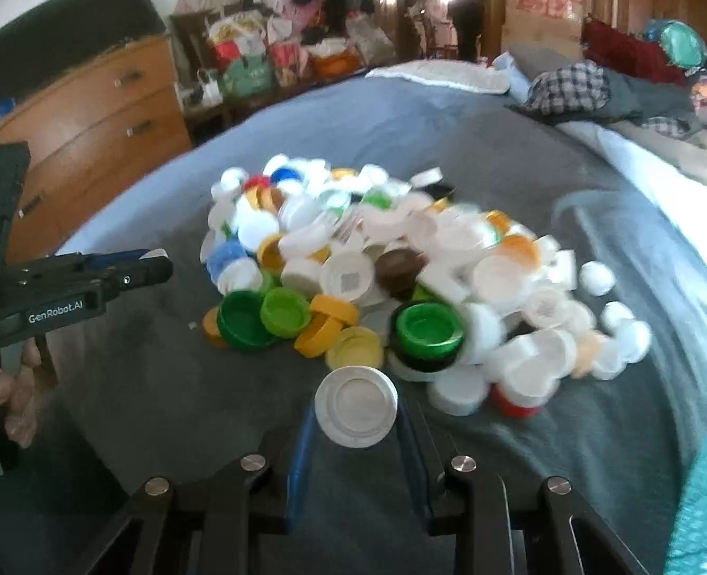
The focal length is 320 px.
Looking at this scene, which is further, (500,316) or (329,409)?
(500,316)

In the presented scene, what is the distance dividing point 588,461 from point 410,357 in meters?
0.13

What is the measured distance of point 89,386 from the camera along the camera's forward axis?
17.4cm

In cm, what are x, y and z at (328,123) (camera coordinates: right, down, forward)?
(-4.2, -27.6, 49.4)

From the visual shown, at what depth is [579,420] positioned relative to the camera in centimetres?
14.7

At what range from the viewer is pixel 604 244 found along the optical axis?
0.892 feet

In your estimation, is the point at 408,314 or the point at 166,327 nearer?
the point at 408,314

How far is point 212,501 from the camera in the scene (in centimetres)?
5.7

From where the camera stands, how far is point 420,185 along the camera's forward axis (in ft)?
1.05

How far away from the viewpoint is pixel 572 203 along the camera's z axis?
0.32 metres

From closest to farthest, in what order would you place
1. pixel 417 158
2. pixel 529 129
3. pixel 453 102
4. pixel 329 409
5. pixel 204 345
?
1. pixel 329 409
2. pixel 204 345
3. pixel 417 158
4. pixel 529 129
5. pixel 453 102

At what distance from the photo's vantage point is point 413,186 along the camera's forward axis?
32.0cm

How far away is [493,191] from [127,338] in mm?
386

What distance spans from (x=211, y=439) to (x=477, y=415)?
0.474 ft

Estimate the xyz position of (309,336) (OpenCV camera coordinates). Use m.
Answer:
(-0.024, 0.026, 0.172)

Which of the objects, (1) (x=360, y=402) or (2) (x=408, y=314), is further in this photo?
(2) (x=408, y=314)

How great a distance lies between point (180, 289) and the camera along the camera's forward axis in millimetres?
235

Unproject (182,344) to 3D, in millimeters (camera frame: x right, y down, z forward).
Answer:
(-117, 37, 196)

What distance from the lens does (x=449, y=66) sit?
2.935ft

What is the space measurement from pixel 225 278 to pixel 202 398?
0.08m

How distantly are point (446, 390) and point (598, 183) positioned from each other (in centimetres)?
46.4

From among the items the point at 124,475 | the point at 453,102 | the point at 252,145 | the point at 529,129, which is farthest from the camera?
the point at 453,102

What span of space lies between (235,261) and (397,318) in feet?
0.40
